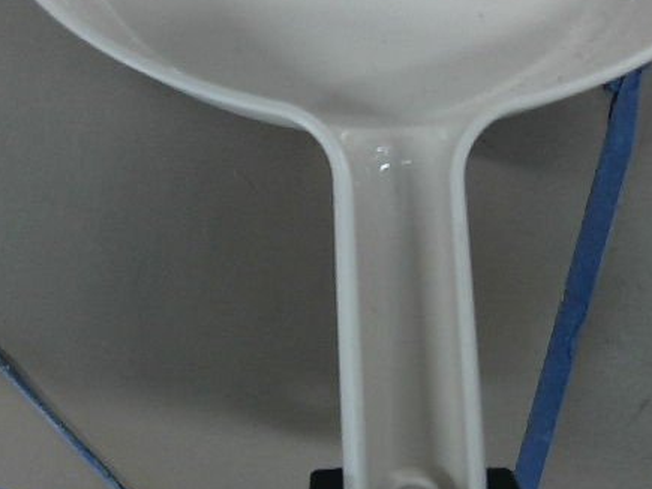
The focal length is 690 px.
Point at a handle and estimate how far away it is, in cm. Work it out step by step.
Location: (405, 294)
Endpoints: (342, 380), (477, 375)
Span in pixels = √((477 - 342)² + (380 - 375)²) = 135 px
True span ≈ 2.8 cm
Distance from the camera = focal length × true span / span in pixels = 690 × 2.8 / 135 = 14.3 cm
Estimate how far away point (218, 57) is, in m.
0.212
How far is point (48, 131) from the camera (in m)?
0.243
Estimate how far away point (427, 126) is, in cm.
16.2
